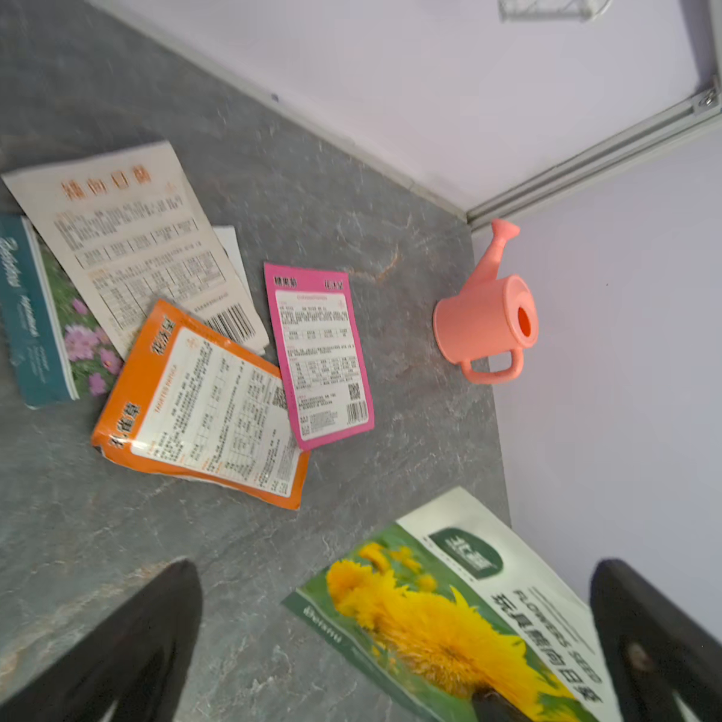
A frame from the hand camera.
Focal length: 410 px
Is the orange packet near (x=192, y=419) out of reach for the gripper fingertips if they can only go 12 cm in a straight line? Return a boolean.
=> true
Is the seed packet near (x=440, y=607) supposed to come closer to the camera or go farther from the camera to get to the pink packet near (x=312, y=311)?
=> farther
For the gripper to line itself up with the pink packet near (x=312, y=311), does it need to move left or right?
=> left
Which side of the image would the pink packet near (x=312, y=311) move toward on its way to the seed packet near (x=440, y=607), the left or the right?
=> right
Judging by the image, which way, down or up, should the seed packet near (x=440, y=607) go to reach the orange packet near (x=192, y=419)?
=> up
